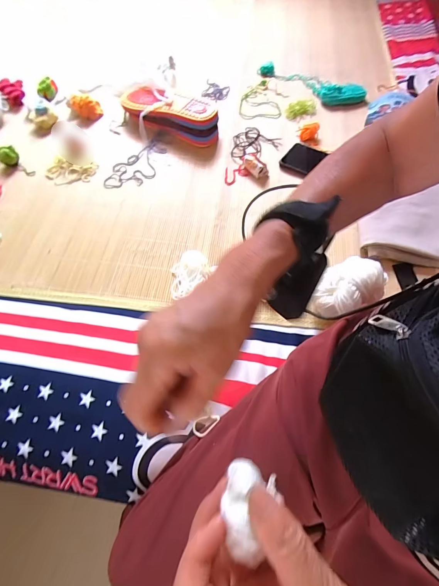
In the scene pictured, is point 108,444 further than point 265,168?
No

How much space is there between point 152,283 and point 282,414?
31.0cm

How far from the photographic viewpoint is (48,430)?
1.353 ft

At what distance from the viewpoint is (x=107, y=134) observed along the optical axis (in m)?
0.723

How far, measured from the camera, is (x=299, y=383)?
1.101ft

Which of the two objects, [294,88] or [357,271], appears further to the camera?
[294,88]

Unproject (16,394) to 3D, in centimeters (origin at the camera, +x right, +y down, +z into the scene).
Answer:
(-29.2, 14.5, 43.3)

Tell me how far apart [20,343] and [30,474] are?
0.189 metres

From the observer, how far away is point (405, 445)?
20.5 cm

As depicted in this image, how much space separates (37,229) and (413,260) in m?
0.695

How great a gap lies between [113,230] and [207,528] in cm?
53.2

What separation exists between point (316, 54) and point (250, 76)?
1.565ft

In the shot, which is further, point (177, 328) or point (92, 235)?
point (92, 235)

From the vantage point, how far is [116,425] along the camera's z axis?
414mm

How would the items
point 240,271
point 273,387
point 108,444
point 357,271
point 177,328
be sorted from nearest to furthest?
point 177,328, point 240,271, point 273,387, point 108,444, point 357,271

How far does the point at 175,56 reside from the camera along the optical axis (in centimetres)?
152.5

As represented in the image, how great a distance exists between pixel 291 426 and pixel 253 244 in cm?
20.9

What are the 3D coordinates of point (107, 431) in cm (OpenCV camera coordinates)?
(-15.2, 18.9, 41.1)

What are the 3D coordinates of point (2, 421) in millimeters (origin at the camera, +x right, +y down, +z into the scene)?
(-302, 178, 420)

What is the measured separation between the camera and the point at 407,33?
2.879 feet

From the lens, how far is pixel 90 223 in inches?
23.78

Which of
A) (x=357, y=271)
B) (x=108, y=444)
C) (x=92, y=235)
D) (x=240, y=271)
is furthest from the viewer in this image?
(x=92, y=235)

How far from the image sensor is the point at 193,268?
1.660ft
